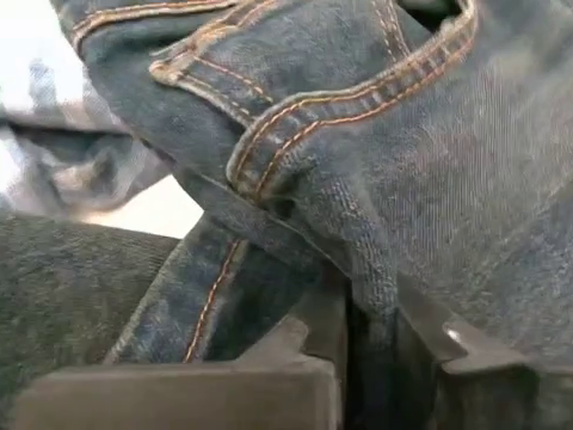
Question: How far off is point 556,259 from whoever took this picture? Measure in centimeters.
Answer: 12 centimeters

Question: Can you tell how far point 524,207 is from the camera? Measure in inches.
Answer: 5 inches

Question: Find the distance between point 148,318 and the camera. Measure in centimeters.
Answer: 11 centimeters

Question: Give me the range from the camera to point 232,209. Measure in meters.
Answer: 0.11 meters

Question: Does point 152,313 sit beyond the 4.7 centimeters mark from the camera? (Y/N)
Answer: Y

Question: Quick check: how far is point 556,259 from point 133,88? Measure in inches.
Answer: 6 inches

